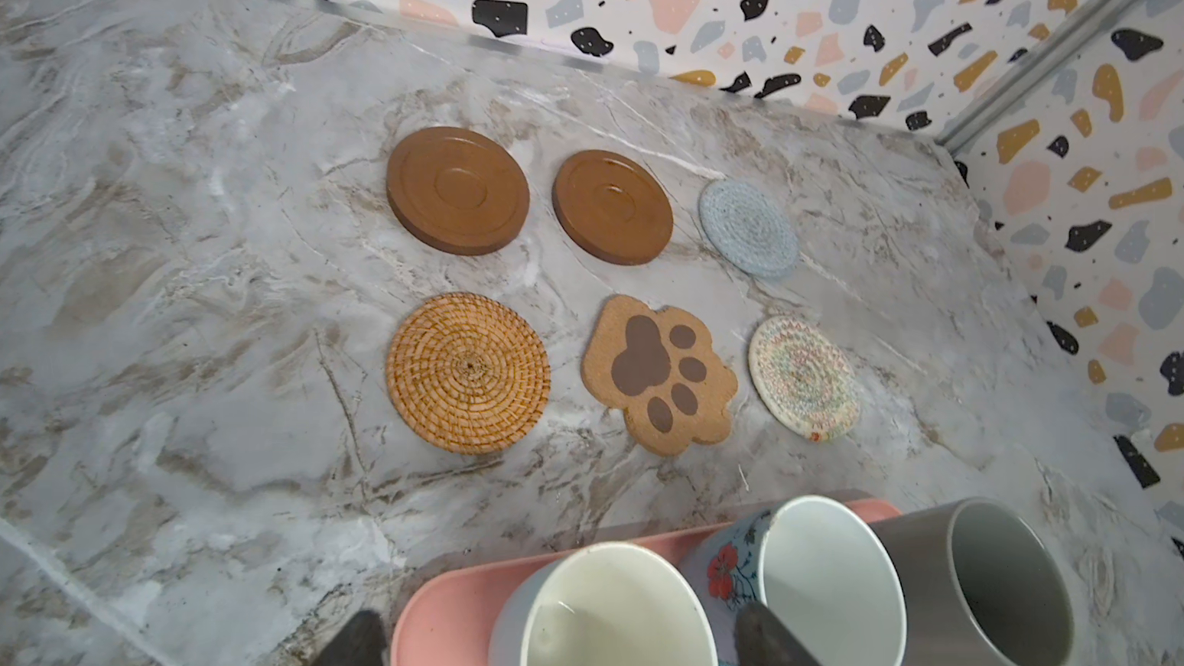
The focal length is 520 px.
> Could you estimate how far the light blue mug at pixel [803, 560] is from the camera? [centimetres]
27.7 centimetres
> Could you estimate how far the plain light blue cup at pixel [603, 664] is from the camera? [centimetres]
26.3 centimetres
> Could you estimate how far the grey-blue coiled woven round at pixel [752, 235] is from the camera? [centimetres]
48.4 centimetres
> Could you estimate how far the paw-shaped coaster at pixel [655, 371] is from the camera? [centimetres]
38.0 centimetres
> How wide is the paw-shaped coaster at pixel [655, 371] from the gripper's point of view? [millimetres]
125 millimetres
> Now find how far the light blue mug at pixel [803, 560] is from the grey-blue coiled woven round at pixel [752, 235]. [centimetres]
29.4 centimetres
